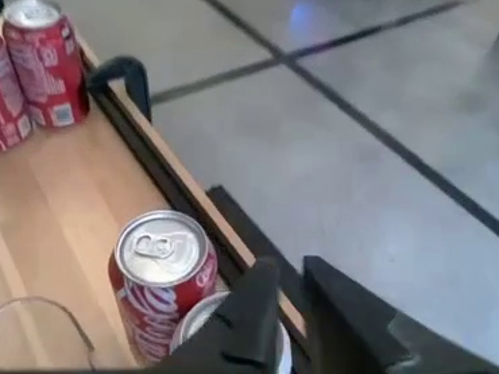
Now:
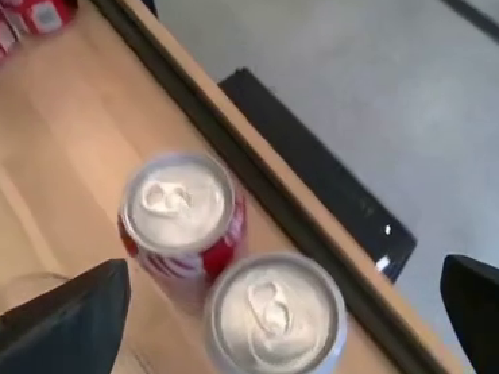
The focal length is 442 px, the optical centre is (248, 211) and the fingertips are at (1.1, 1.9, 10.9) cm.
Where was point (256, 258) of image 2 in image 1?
[218, 296]
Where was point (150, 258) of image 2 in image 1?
[133, 291]
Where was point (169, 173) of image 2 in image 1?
[157, 228]
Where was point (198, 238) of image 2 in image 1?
[175, 277]
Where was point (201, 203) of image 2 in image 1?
[180, 251]
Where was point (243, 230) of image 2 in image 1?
[211, 276]
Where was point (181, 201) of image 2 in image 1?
[164, 248]
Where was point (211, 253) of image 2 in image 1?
[183, 289]
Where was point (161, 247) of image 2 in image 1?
[143, 281]
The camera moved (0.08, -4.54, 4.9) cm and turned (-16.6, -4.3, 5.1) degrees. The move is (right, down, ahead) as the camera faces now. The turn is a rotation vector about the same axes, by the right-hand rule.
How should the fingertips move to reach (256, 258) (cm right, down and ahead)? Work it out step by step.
In image 1: (218, 296)
Lens distortion: small
Corrected for the turn = (218, 296) rotated by (16.6, 4.3, -5.1) degrees = (253, 168)
Disparity in y = 168 - 258 = -90 px
Pixels from centre = 168 - 211 = -43 px
Depth = (focal length * move down - pixels from centre * move ahead) / disparity = (442 * (-4.54) - (-43) * 4.9) / (-90) = (-2006.68 - (-210.7)) / (-90) = -1795.98 / (-90) = 20.0 cm
Right of the camera = (x - centre x) * depth / focal length = (256 - 248) * 20.0 / 442 = 0.4 cm
Down from the camera = (y - centre y) * depth / focal length = (258 - 211) * 20.0 / 442 = 2.1 cm
Offset = (right, down, depth) - fingertips = (0.4, 2.1, 20.0) - (1.1, 1.9, 10.9) = (-0.7, 0.2, 9.1) cm
Between the fingers? no
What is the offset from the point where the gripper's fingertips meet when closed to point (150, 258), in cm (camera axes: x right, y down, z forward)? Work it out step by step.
In image 1: (133, 291)
Lens distortion: small
Corrected for the turn = (133, 291) rotated by (16.6, 4.3, -5.1) degrees = (171, 170)
Disparity in y = 170 - 258 = -88 px
Pixels from centre = 170 - 211 = -41 px
Depth = (focal length * move down - pixels from centre * move ahead) / disparity = (442 * (-4.54) - (-41) * 4.9) / (-88) = (-2006.68 - (-200.9)) / (-88) = -1805.78 / (-88) = 20.5 cm
Right of the camera = (x - centre x) * depth / focal length = (150 - 248) * 20.5 / 442 = -4.5 cm
Down from the camera = (y - centre y) * depth / focal length = (258 - 211) * 20.5 / 442 = 2.2 cm
Offset = (right, down, depth) - fingertips = (-4.5, 2.2, 20.5) - (1.1, 1.9, 10.9) = (-5.6, 0.3, 9.6) cm
Between the fingers? no
